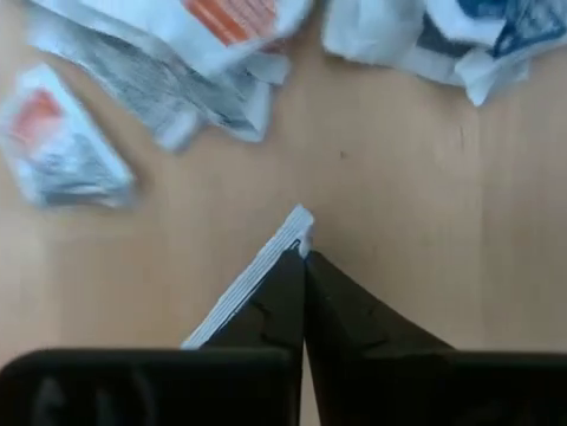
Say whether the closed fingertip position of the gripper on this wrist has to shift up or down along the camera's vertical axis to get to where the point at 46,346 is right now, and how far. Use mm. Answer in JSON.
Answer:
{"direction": "down", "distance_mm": 27}

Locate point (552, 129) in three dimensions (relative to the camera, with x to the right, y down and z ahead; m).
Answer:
(0.069, -0.021, 0.101)

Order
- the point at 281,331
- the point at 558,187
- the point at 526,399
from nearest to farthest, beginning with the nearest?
the point at 526,399
the point at 281,331
the point at 558,187

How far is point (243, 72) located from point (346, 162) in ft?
0.122

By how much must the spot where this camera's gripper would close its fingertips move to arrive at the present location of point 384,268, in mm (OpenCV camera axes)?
(23, -3, 1)

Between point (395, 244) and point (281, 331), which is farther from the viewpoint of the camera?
point (395, 244)

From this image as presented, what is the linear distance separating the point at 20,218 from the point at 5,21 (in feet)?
0.207

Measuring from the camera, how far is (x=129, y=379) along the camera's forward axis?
34 millimetres

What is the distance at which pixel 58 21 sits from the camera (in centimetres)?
11.2

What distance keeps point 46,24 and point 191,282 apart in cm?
9.1

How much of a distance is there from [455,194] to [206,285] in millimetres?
77

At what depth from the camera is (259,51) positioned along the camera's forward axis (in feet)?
0.328

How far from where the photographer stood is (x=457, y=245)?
10.7 cm

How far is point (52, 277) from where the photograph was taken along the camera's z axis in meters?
0.125

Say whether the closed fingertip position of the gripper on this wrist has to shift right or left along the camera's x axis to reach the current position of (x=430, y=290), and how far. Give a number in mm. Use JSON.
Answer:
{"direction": "right", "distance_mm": 36}

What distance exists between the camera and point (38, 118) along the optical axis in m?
0.116

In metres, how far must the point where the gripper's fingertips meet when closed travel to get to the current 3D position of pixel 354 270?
0.015

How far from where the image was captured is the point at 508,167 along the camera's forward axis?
0.340 ft

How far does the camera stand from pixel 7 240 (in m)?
0.126

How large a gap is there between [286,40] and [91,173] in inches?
2.69

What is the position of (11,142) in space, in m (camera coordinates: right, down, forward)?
(-0.088, -0.023, 0.119)

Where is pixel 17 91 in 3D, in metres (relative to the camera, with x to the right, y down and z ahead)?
(-0.086, -0.039, 0.118)

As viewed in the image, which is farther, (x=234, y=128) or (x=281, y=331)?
(x=234, y=128)

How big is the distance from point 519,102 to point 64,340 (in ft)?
0.512

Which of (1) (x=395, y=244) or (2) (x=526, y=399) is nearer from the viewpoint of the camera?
(2) (x=526, y=399)

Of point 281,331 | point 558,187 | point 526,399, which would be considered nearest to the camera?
point 526,399

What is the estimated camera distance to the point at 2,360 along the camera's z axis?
131 mm
